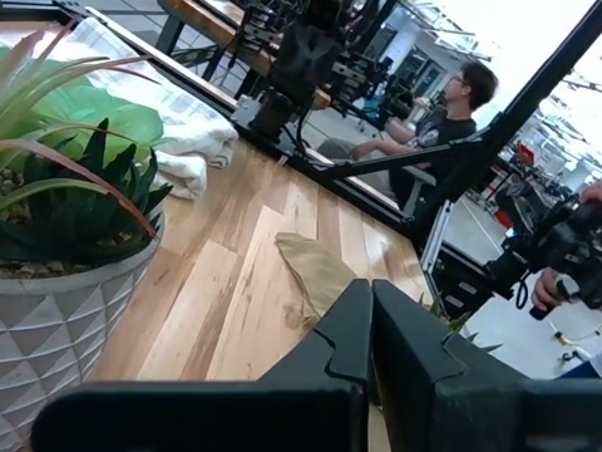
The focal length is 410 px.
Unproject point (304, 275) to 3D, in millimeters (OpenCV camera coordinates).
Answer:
(5, 58, 480)

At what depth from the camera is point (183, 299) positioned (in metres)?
0.360

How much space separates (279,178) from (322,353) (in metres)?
0.631

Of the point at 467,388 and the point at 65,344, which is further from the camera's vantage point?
the point at 65,344

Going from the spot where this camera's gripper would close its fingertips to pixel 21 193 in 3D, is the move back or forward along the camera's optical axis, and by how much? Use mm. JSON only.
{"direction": "forward", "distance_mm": 37}

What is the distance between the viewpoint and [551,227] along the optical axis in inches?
29.17

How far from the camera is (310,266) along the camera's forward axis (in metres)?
0.501

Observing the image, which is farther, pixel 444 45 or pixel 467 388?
pixel 444 45

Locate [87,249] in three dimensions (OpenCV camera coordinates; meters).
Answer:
(-0.080, 0.009, 0.160)

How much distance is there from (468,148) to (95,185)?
70.8cm

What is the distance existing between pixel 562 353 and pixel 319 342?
12.939 feet

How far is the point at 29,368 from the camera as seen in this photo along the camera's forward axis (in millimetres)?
168

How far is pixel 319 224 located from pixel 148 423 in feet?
1.953

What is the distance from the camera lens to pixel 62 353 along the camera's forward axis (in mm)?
174

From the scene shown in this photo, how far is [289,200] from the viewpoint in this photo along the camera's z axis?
63.6 cm

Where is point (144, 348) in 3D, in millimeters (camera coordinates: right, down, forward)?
(-112, 89, 305)

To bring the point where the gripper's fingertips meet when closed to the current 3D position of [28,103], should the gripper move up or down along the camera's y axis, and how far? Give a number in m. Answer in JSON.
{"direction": "up", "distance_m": 0.058}

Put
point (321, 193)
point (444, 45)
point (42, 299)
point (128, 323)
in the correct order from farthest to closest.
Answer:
point (444, 45) > point (321, 193) > point (128, 323) > point (42, 299)

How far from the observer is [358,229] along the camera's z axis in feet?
2.315

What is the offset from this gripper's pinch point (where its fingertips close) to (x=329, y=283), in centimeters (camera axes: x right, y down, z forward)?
(1.5, 5.0, 38.7)

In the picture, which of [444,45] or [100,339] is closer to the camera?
[100,339]

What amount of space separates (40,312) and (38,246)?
0.023 m

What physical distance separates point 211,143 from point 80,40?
0.220 m

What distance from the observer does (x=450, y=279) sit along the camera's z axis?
854 mm

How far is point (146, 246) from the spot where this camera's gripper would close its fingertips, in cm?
10.3

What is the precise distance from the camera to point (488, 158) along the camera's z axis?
0.734 meters

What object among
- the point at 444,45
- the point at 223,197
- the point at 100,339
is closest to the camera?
the point at 100,339
